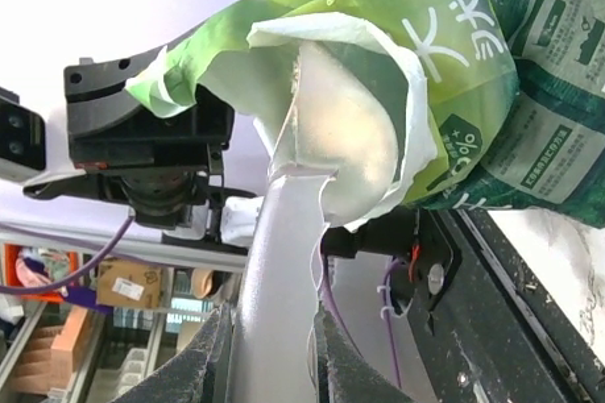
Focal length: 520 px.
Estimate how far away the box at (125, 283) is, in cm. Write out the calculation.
Actual size: about 29.3 cm
Edge pixels: (98, 281), (160, 287)
Size in pixels = sqrt((160 - 98)^2 + (287 - 281)^2) = 62 px
Distance from the camera = focal length * actual size / size in pixels = 520 * 29.3 / 62 = 245.7 cm
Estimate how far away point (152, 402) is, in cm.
8.2
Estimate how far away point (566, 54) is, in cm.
25.6
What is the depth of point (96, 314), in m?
2.813
